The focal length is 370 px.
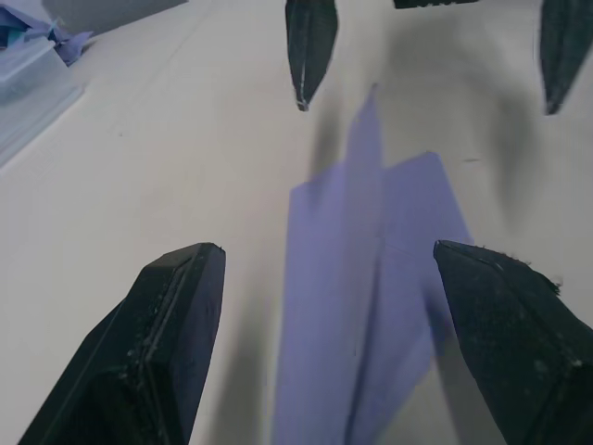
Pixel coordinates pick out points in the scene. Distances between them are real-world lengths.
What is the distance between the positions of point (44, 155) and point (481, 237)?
38.5 centimetres

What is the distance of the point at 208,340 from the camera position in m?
0.082

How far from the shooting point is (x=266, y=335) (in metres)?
0.135

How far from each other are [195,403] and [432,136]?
15.5 centimetres

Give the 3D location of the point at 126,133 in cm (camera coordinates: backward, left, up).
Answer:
(-31.3, 14.7, 7.7)

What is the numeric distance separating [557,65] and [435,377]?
0.103m

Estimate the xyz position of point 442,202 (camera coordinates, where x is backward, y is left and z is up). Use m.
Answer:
(-0.148, -0.059, 0.008)

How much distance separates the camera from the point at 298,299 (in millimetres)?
141

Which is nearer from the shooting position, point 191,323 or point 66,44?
point 191,323

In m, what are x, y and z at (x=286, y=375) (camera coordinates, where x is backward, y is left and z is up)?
(-0.122, 0.003, -0.052)

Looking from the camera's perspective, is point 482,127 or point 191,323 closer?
point 191,323

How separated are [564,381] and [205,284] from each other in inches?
2.62

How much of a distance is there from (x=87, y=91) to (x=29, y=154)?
122 millimetres

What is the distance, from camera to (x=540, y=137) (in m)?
0.154

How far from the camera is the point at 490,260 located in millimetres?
78

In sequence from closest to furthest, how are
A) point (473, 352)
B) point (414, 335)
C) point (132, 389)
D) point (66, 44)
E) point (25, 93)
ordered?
point (132, 389) < point (473, 352) < point (414, 335) < point (25, 93) < point (66, 44)

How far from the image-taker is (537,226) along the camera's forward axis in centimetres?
12.9

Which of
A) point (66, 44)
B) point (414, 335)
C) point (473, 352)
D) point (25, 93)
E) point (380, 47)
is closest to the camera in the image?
point (473, 352)

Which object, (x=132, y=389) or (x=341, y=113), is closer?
(x=132, y=389)

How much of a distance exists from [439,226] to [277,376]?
0.082 m

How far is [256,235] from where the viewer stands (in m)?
0.172

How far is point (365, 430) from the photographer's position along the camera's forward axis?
103mm

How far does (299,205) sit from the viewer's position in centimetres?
17.7
